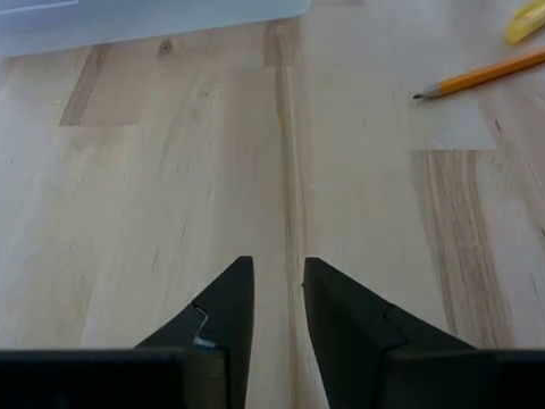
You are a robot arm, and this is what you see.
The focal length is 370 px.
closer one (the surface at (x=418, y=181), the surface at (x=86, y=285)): the surface at (x=86, y=285)
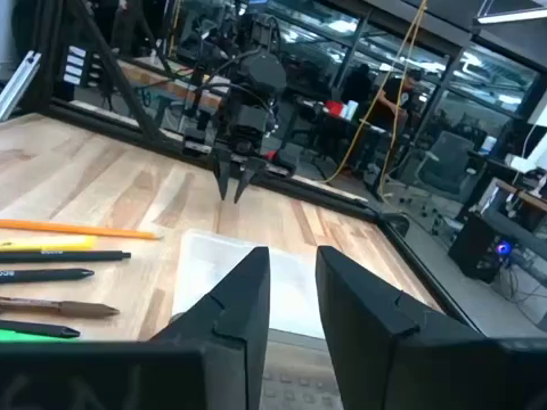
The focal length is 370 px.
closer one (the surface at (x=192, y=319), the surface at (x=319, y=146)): the surface at (x=192, y=319)
